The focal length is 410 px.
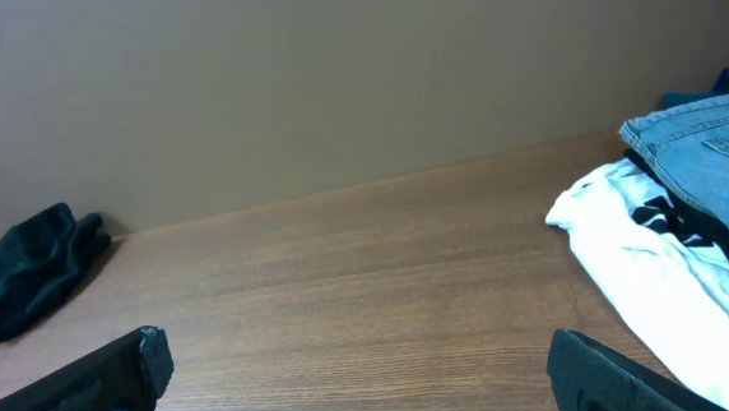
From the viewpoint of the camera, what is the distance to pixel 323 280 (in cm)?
44.9

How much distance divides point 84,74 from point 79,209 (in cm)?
26.5

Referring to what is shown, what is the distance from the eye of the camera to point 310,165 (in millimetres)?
639

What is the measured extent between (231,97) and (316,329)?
14.74 inches

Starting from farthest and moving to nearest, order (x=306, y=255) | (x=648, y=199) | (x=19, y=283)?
(x=19, y=283) > (x=306, y=255) > (x=648, y=199)

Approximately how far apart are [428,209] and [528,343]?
0.23 meters

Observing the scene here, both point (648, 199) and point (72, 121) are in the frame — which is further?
point (72, 121)

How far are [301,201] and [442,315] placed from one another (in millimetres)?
356

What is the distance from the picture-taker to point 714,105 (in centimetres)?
43.3

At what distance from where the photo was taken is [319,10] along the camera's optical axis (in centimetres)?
52.0

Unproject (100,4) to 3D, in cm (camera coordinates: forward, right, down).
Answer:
(54.4, -35.8, -27.2)

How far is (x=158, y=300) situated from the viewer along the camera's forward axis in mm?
514

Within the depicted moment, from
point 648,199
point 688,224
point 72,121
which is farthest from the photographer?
point 72,121

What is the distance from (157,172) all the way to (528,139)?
1.911ft

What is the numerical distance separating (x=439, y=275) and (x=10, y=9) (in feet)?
2.23

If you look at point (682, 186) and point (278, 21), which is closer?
point (682, 186)

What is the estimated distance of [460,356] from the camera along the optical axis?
312mm

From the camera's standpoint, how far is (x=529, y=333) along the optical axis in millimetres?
312

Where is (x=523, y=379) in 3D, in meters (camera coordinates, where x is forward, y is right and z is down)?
(0.281, 0.107, 0.117)

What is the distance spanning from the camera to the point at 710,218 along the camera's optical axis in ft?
1.06

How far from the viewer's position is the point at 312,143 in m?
0.62

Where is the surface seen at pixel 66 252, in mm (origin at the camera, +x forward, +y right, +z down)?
(622, -454, 71)

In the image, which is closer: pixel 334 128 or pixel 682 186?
pixel 682 186
